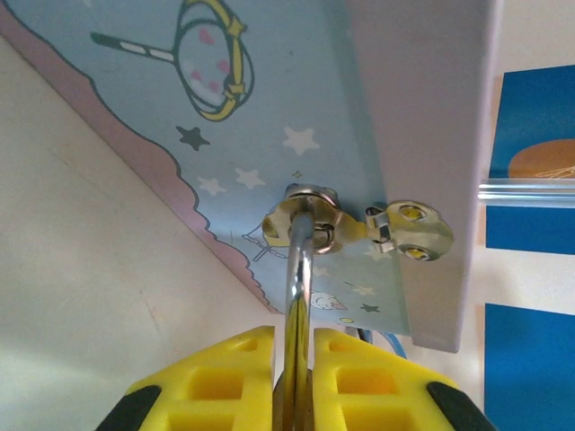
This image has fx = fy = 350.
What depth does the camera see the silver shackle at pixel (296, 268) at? 2.7 inches.
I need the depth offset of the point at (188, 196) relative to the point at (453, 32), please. 1.8 inches.
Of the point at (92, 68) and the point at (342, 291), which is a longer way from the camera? The point at (342, 291).
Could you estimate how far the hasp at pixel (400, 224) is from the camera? 2.8 inches.
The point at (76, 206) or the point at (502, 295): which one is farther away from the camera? The point at (502, 295).
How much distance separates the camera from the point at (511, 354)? 22.9 inches.
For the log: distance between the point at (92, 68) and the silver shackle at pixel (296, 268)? 2.0 inches.
